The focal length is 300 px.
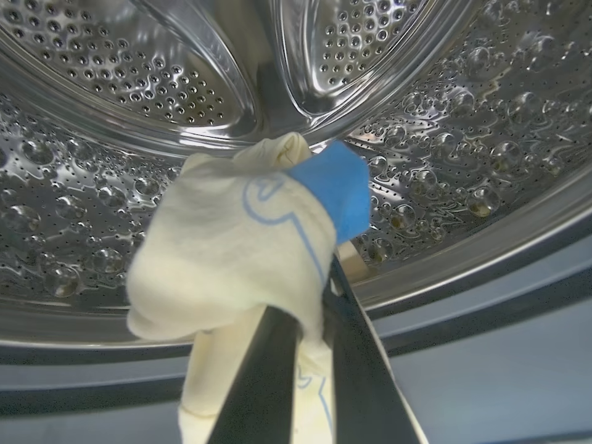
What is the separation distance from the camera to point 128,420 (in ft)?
0.530

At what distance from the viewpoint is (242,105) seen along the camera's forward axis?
33.6 cm

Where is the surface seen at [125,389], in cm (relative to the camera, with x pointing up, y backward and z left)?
(-9.2, -16.9, 9.3)

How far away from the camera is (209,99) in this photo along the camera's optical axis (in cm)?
32.7

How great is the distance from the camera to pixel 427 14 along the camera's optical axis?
266 millimetres

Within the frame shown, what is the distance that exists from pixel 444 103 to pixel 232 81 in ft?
0.698

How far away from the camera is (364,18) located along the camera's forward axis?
0.926ft

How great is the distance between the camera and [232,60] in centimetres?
29.9

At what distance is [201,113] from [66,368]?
10.38 inches

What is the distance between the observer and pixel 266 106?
13.31 inches

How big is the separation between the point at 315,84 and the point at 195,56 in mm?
124

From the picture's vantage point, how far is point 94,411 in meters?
0.158

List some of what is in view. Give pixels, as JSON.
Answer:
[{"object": "clothes", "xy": [233, 246]}]

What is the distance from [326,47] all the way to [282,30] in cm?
4.9

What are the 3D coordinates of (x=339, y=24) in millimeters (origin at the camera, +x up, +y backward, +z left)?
(193, -286, -42)
